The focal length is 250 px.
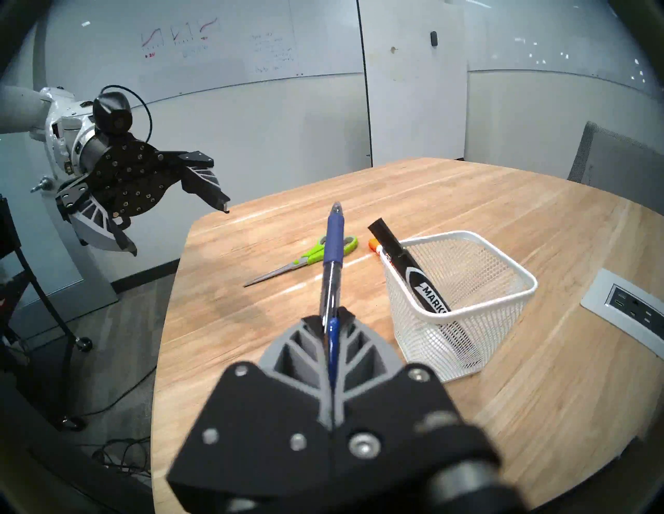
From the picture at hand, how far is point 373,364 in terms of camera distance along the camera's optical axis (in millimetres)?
83

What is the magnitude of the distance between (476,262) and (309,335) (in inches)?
7.41

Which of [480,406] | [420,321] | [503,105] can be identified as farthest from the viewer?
[503,105]

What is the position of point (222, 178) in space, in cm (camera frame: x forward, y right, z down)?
(183.5, -79.0, -53.4)

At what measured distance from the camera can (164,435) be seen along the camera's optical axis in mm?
196

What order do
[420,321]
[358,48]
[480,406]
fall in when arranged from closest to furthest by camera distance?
[420,321] < [480,406] < [358,48]

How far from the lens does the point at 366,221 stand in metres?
0.542

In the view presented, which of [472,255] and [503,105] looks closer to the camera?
[472,255]

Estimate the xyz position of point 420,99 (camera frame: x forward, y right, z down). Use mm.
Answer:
(2071, 807, -1311)

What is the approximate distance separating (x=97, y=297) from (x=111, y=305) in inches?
4.51

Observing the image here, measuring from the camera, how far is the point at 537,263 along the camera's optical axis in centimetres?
33.9

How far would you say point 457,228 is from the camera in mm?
461

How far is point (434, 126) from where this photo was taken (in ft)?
7.384

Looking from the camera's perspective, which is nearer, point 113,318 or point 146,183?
point 146,183

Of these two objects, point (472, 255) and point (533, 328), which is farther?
point (533, 328)

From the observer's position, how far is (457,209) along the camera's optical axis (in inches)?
20.95

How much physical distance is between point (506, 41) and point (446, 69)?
0.629 meters

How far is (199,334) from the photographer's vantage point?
309mm

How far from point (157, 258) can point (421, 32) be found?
2826 mm

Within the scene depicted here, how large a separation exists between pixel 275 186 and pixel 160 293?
1195 mm

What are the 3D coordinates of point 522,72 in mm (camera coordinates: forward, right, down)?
(1782, 1703, -1549)

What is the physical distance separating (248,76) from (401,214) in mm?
1718

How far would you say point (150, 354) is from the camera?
122.0 centimetres
